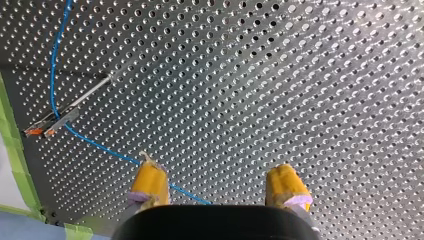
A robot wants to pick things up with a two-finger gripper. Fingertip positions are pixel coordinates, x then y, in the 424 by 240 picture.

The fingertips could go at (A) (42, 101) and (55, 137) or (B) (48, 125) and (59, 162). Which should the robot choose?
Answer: A

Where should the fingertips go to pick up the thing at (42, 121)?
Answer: [[34, 118], [72, 124]]

